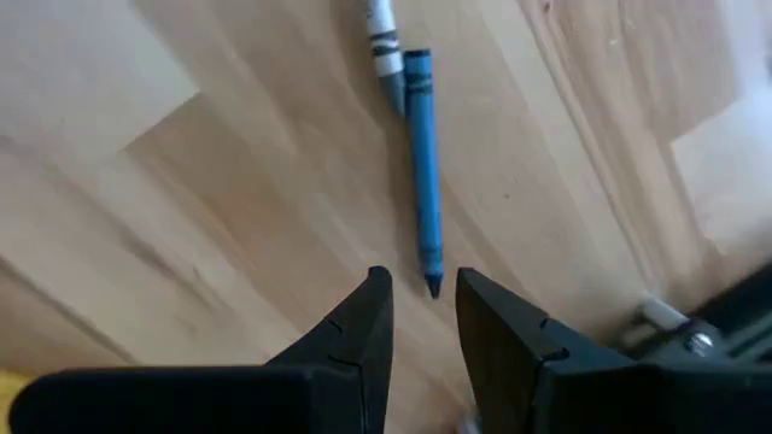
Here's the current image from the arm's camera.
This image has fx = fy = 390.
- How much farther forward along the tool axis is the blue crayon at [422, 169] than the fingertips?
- The approach depth from the fingertips to the blue crayon at [422, 169] is about 3.7 cm.
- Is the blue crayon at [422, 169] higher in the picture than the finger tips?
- Yep.
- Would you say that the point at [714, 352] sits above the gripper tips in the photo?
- Nope.
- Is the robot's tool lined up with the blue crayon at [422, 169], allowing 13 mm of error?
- nope
